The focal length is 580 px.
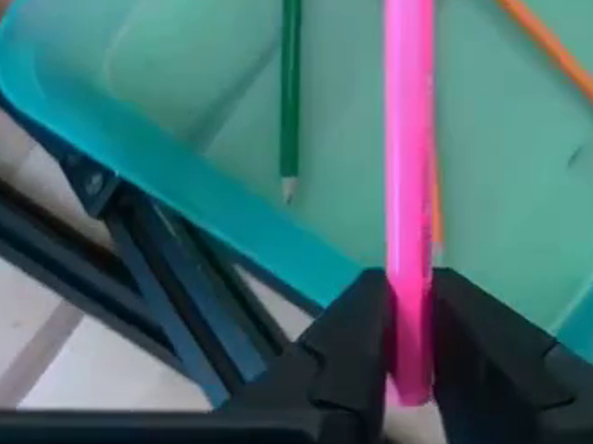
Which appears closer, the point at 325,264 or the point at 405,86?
the point at 405,86

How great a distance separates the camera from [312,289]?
0.779 ft

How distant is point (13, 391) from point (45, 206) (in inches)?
3.58

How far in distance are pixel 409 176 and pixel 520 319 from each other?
0.093 ft

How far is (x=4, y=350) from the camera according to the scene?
0.285 metres

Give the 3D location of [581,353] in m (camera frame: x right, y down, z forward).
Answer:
(0.121, 0.056, 0.235)

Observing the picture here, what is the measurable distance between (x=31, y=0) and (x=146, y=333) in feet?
0.464

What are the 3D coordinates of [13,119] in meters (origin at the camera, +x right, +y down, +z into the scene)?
(-0.109, -0.040, 0.237)

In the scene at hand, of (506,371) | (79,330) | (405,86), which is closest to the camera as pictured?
(506,371)

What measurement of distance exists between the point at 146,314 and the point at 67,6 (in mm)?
128

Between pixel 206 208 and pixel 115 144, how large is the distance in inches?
1.57

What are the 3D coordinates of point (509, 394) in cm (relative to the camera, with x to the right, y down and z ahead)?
(2.4, 2.0, 6.5)

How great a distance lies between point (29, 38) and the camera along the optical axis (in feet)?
0.666

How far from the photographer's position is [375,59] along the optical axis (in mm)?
245

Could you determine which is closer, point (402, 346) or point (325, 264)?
point (402, 346)

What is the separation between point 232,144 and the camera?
257 millimetres

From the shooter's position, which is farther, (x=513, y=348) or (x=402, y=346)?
(x=402, y=346)

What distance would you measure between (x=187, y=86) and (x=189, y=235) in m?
0.064

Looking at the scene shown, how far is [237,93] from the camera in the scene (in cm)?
25.2

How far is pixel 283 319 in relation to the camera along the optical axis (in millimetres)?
272

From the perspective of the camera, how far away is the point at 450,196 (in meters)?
0.256

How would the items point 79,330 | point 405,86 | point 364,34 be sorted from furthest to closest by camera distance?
point 79,330, point 364,34, point 405,86

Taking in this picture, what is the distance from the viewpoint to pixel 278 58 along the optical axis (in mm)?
248
